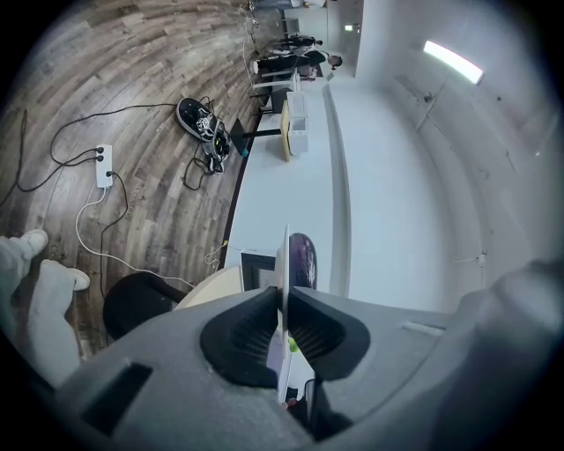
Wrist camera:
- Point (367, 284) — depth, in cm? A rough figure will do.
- 111 cm
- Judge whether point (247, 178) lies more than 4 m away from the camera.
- no
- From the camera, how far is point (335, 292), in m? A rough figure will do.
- 1.26 m
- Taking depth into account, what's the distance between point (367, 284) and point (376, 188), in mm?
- 1098 mm
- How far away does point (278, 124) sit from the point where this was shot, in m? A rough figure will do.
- 2.09 m
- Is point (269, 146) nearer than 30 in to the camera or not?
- no
